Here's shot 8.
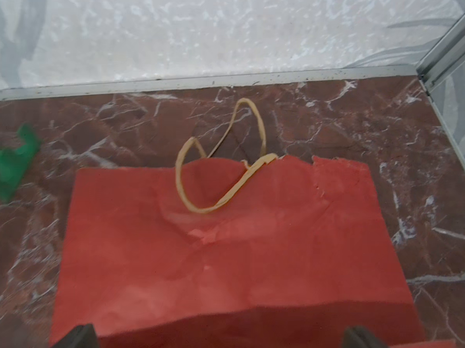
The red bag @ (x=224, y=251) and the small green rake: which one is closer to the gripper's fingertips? the red bag
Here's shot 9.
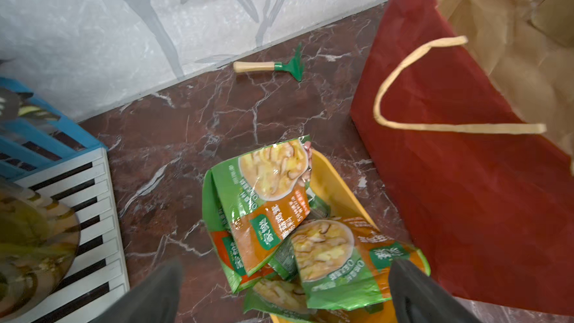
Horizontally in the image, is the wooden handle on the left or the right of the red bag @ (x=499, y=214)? left
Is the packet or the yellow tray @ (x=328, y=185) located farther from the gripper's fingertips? the yellow tray
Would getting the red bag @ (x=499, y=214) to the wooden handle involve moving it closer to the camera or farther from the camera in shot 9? farther
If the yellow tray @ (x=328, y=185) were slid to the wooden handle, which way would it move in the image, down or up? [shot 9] up
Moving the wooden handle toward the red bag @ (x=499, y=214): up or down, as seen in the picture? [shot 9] down
